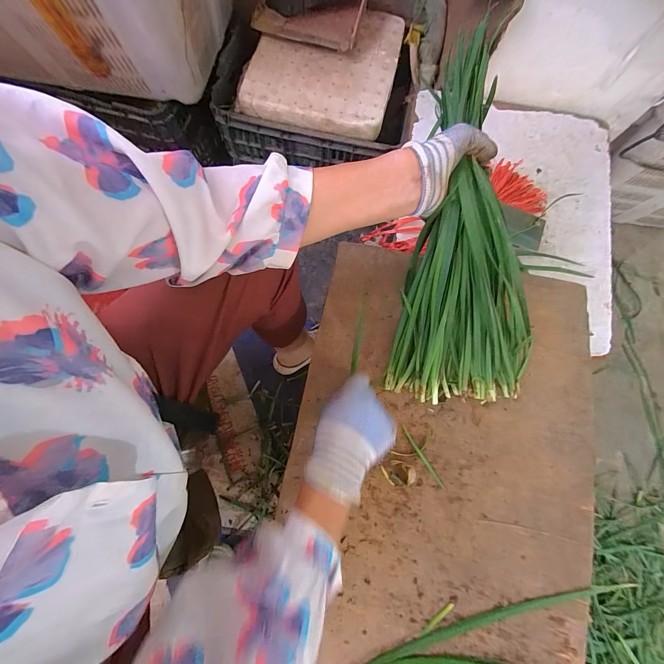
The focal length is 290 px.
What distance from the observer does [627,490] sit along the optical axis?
807 millimetres

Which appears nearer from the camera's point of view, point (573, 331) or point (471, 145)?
point (471, 145)

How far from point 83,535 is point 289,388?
615mm

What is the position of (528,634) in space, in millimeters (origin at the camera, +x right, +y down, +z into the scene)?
(239, 368, 348)

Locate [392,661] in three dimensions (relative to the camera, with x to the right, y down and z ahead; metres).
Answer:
(0.072, 0.393, 0.341)

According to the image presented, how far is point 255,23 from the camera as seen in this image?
0.664 m

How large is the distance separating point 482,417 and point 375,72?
2.547ft

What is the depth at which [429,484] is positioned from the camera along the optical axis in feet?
1.258

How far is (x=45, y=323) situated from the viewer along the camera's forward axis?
163mm

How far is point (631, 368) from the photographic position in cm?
88.4

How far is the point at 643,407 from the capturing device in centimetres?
85.8

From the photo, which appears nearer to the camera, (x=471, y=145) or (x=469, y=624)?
(x=471, y=145)

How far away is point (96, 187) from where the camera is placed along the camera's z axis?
18.9 cm

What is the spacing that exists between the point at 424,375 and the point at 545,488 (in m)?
0.222

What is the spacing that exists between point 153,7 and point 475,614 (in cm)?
99.6

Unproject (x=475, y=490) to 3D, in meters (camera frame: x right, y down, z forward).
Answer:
(0.189, 0.210, 0.378)

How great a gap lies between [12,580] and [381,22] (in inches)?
41.60

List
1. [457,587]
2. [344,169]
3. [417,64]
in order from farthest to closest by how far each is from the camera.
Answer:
[417,64], [457,587], [344,169]

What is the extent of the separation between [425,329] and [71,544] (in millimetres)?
352

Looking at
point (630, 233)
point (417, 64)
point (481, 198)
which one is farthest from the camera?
point (630, 233)

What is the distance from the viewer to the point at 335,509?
278mm

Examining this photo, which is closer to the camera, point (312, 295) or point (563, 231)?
point (563, 231)

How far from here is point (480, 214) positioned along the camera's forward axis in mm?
317
